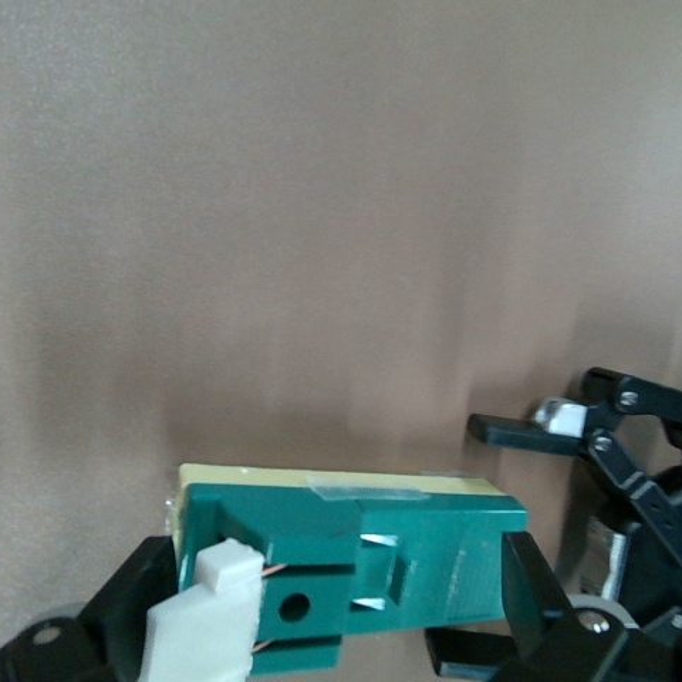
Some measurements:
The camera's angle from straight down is 21°.
